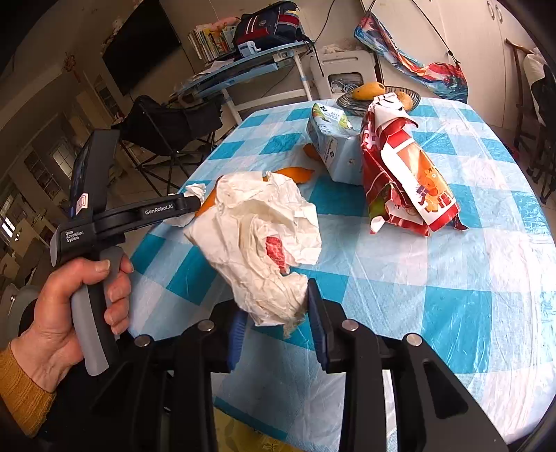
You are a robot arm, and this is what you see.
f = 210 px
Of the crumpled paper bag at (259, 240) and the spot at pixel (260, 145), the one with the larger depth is the spot at pixel (260, 145).
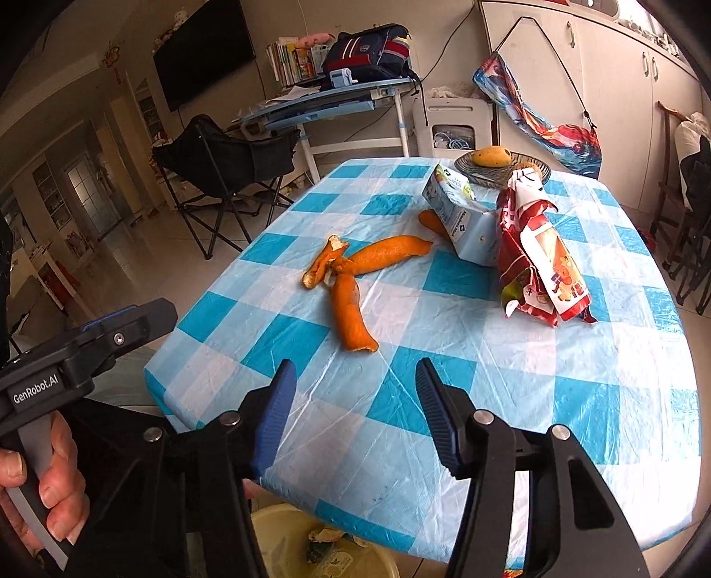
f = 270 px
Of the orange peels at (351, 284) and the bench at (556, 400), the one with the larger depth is the orange peels.
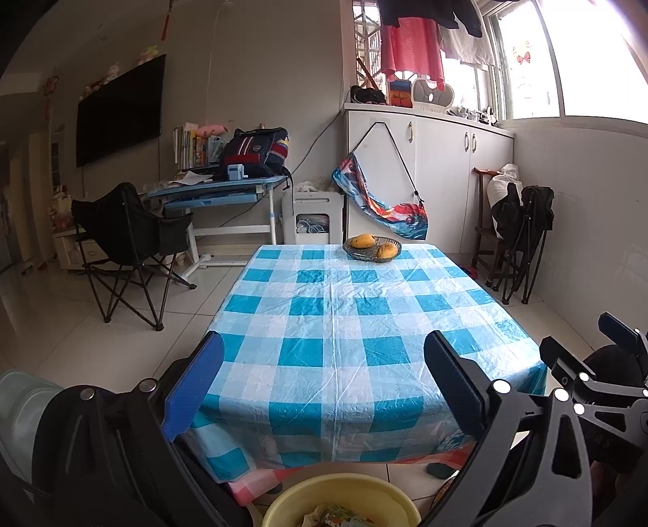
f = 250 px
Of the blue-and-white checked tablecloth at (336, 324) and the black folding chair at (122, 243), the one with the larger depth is the black folding chair.
